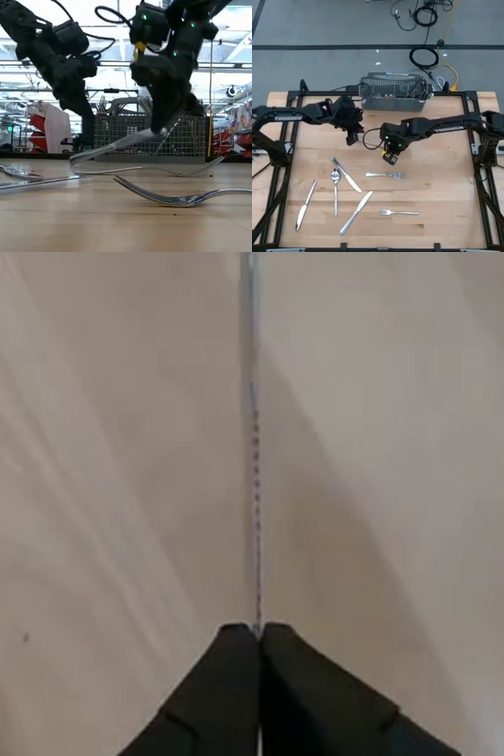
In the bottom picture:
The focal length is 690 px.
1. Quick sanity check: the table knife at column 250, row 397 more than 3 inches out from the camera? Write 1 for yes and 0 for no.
1
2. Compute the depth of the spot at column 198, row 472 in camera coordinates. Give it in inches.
6.7 inches
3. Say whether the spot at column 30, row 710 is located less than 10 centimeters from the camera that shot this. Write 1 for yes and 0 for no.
0
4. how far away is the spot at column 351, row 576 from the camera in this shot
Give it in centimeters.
16.7 centimeters
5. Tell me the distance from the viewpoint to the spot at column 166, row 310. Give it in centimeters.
17.2 centimeters
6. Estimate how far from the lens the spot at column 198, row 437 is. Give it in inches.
6.7 inches
